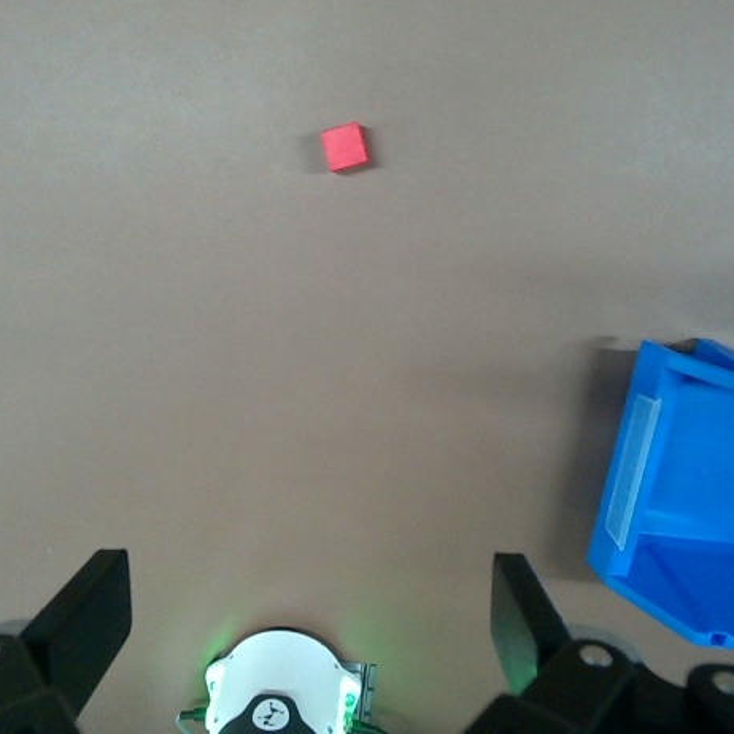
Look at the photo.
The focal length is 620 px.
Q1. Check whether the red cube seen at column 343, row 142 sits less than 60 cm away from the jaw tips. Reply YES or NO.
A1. YES

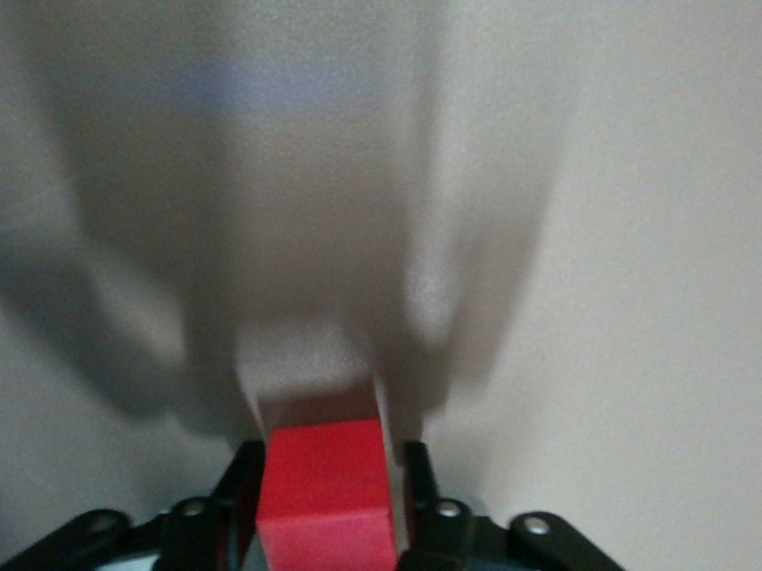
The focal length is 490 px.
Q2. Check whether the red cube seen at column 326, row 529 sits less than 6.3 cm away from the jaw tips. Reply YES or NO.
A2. YES

